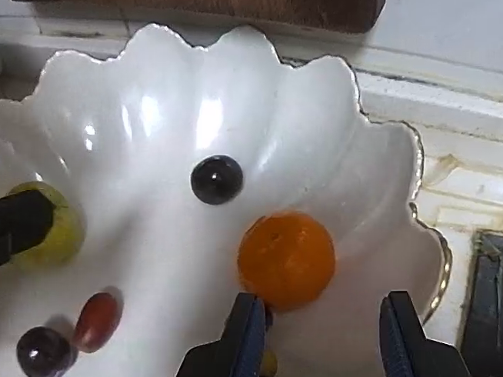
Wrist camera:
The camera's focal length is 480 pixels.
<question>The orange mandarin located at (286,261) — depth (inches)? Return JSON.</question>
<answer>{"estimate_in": 8.0}</answer>
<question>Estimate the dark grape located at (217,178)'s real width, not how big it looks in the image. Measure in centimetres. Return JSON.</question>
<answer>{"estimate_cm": 3.0}</answer>
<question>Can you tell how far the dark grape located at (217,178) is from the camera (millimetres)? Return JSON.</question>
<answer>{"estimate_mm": 250}</answer>
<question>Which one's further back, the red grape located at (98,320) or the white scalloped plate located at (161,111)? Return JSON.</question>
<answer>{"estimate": "white scalloped plate"}</answer>
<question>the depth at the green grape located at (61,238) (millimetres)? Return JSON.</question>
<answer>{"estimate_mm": 224}</answer>
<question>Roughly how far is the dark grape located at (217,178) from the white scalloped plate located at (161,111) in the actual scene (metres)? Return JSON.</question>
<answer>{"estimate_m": 0.069}</answer>
